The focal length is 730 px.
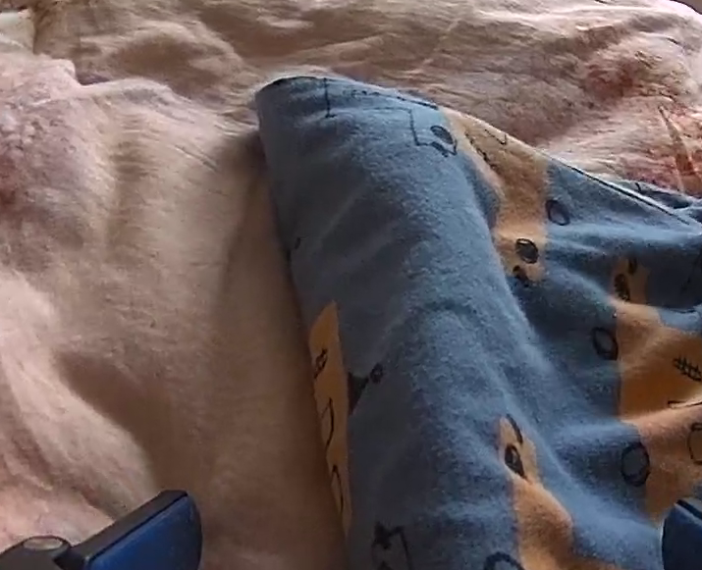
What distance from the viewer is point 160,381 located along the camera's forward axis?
0.164 m

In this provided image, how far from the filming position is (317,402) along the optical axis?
0.169 meters

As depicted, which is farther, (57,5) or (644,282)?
(57,5)

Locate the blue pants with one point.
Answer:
(524, 373)

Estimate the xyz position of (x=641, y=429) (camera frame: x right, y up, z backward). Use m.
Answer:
(0.072, -0.036, -0.170)

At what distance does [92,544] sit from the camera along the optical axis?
106 millimetres

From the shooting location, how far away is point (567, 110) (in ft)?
1.049

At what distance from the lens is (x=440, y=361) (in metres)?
0.138

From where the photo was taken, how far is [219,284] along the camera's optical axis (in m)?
0.190

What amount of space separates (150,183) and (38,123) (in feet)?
0.134

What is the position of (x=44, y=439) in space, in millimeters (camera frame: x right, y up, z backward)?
(-65, -31, -142)

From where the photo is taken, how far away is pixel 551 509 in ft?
0.420

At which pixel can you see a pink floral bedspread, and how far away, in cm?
(32, 158), 19.4 cm

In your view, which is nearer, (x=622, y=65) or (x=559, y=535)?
(x=559, y=535)

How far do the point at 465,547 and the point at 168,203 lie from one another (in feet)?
0.441

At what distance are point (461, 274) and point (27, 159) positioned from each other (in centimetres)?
12.8

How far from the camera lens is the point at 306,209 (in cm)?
19.9

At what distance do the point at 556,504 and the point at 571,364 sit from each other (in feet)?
0.181

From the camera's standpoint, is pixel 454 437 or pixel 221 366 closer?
pixel 454 437
